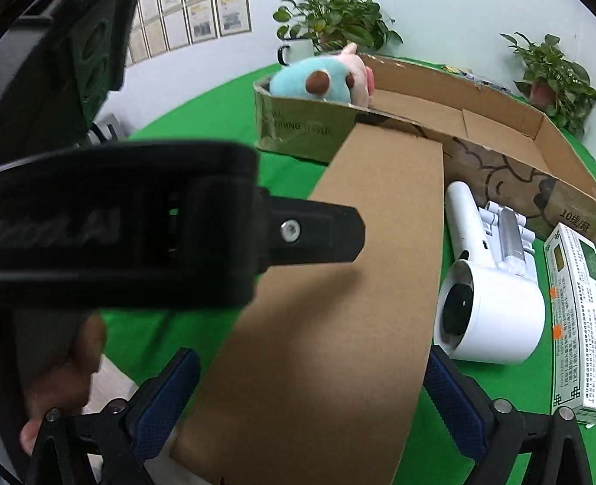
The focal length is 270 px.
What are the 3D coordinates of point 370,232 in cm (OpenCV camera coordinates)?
(3.6, -0.6, 13.0)

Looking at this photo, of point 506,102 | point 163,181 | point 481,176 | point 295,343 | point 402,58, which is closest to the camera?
point 163,181

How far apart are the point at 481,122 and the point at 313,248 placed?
517 mm

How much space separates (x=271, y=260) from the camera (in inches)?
2.63

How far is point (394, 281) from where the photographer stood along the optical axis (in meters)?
0.11

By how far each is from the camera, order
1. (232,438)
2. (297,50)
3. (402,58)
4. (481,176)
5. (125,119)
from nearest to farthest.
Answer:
(232,438) < (481,176) < (297,50) < (402,58) < (125,119)

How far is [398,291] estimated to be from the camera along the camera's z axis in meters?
0.11

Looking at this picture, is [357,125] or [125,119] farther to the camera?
[125,119]

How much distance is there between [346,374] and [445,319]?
9.2cm

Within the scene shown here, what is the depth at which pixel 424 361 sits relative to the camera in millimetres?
85

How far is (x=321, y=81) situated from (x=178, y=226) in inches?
9.38

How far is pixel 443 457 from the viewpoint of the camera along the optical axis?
98 millimetres

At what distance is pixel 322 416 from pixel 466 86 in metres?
0.59

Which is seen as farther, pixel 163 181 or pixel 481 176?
pixel 481 176

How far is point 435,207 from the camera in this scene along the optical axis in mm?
141

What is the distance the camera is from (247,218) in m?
0.05

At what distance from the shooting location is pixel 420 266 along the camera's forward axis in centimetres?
11.4

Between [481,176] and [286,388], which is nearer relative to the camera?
[286,388]

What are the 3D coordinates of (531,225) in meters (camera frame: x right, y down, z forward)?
(0.241, -0.026, 0.198)

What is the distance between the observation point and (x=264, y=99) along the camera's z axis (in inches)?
10.00

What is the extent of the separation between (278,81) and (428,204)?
218mm

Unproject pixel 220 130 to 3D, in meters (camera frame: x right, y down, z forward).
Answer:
(-0.120, -0.175, 0.375)

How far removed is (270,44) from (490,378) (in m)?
1.71
